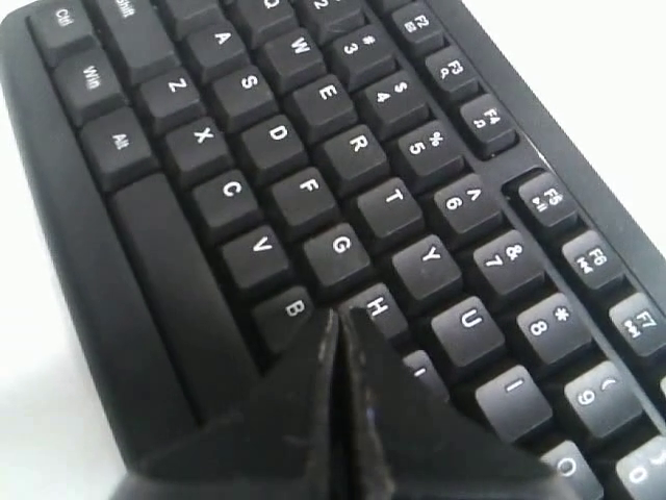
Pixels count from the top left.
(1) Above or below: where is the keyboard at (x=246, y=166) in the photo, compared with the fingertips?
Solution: In the photo, the keyboard at (x=246, y=166) is above the fingertips.
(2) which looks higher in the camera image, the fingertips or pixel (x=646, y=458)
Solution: In the camera image, the fingertips appear higher than pixel (x=646, y=458).
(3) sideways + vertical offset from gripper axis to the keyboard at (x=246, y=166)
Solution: Adjust 0.025 metres left and 0.040 metres up.
